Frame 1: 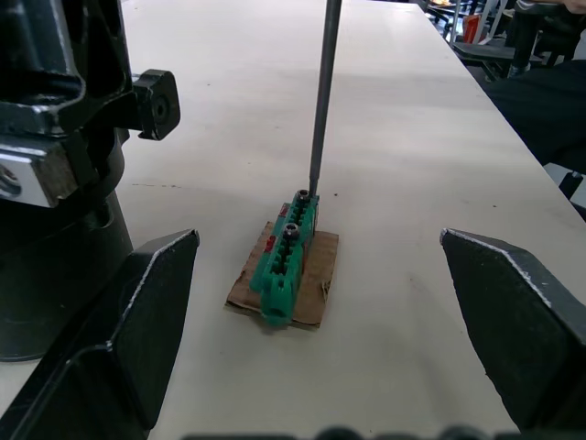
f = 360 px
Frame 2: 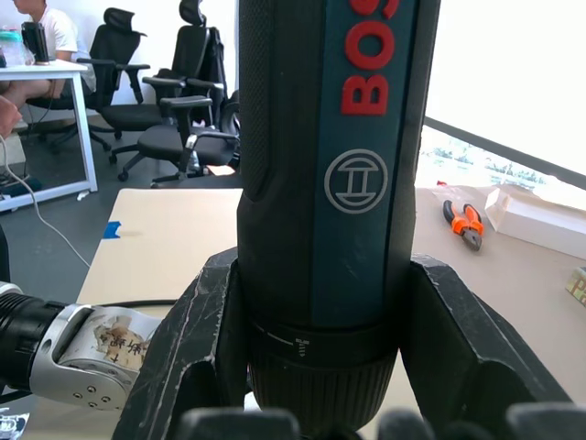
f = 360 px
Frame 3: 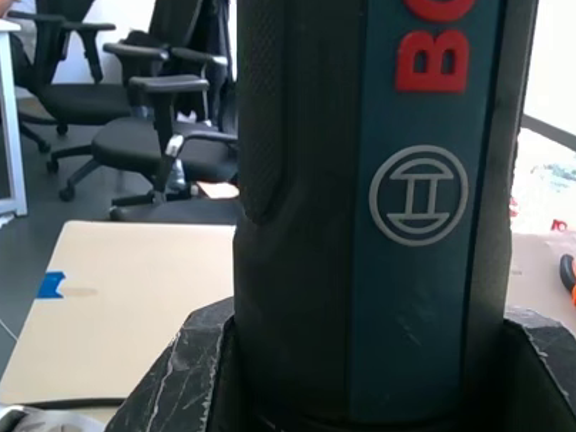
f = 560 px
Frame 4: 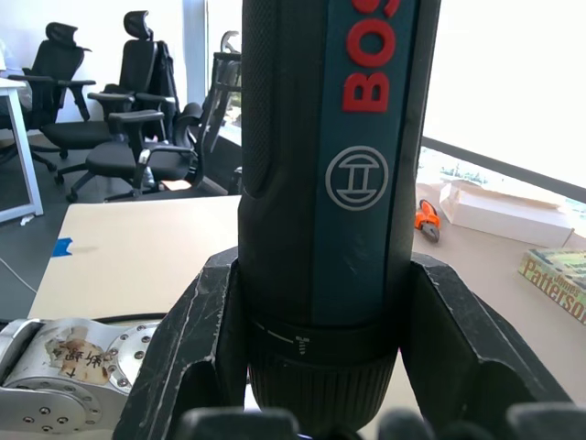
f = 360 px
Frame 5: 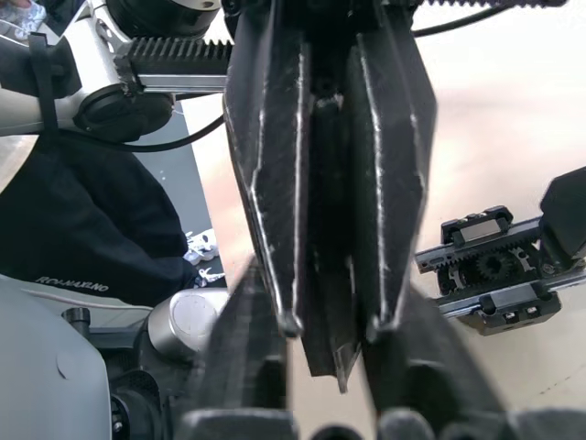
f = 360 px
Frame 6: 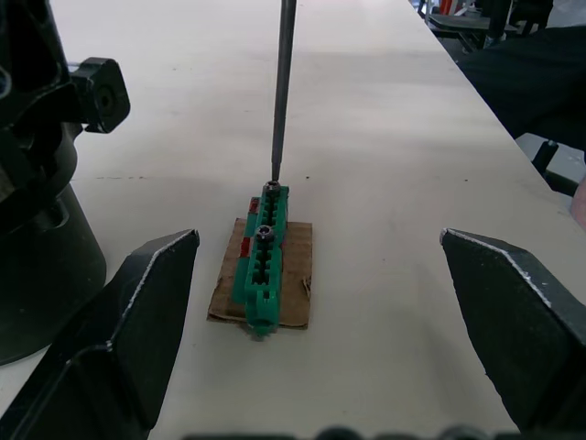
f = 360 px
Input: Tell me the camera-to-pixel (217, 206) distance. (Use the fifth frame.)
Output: about 0.351 m
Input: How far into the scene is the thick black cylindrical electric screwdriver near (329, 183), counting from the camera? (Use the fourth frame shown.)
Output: about 0.063 m
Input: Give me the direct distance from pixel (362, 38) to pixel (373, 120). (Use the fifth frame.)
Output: about 0.016 m
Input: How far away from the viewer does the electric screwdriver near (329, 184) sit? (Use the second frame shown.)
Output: about 0.063 m
